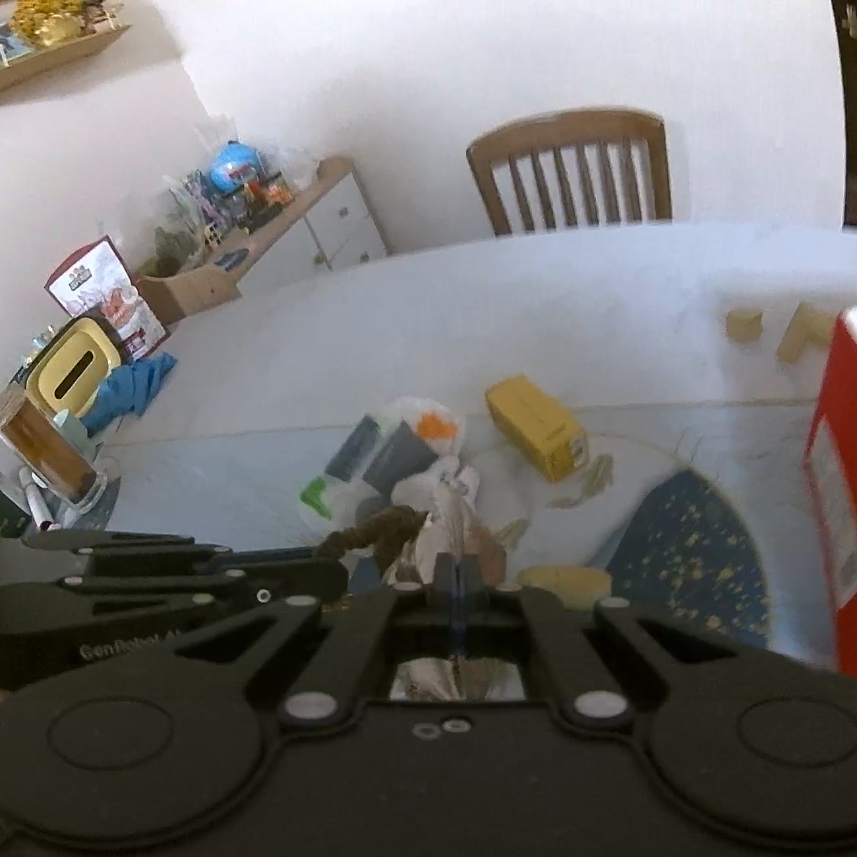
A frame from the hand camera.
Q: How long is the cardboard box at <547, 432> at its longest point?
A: approximately 7.9 cm
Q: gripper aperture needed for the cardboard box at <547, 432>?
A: approximately 3.8 cm
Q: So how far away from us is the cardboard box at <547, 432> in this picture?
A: approximately 29.4 cm
